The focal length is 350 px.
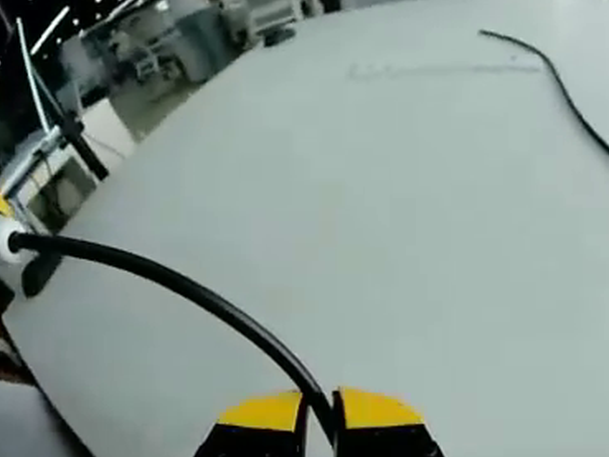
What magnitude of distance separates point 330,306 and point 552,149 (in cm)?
24.7

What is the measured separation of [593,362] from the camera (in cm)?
13.6

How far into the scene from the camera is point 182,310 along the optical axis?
0.940 ft

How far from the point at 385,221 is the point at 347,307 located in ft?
0.27

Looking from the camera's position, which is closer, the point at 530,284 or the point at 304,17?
the point at 530,284

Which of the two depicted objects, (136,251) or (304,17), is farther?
(304,17)

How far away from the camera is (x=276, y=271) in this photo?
0.919 ft

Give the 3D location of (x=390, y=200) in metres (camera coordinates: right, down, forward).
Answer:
(0.073, -0.024, 0.291)

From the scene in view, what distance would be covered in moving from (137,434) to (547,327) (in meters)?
0.29

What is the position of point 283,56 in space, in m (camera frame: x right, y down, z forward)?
(-0.052, -0.412, 0.767)

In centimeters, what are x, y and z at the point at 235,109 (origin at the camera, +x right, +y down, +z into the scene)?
(-12.6, -21.5, 59.9)

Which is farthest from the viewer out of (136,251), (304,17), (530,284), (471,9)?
(304,17)

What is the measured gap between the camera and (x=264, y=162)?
16.37 inches

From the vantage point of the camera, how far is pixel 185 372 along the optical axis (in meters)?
0.24

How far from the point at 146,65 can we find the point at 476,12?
16.024ft

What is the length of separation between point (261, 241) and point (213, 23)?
12.094ft

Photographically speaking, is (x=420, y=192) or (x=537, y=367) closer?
(x=537, y=367)

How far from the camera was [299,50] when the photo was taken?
2.488 ft

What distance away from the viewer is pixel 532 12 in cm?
54.0

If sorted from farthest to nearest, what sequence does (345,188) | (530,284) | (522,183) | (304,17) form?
(304,17) > (345,188) > (522,183) > (530,284)

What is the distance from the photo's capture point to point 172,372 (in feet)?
0.80

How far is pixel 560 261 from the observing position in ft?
0.62

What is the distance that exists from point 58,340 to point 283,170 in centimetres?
33.7
